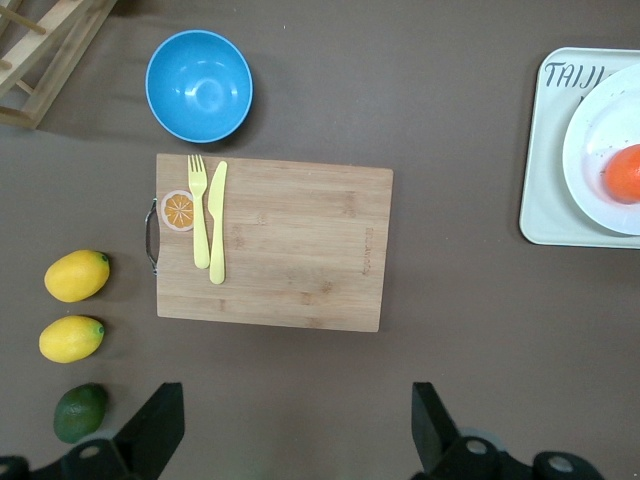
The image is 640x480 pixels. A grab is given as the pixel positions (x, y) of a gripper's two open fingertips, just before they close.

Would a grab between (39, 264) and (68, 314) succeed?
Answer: No

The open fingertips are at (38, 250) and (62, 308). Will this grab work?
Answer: No

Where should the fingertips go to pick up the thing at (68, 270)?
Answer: [[68, 246], [95, 301]]

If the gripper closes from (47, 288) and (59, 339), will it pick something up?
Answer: No

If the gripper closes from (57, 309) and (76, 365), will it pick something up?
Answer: Yes

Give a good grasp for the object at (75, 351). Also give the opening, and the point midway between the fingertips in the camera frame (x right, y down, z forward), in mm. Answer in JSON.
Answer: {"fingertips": [[57, 311], [93, 360]], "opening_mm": 87, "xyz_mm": [-360, 134, 557]}

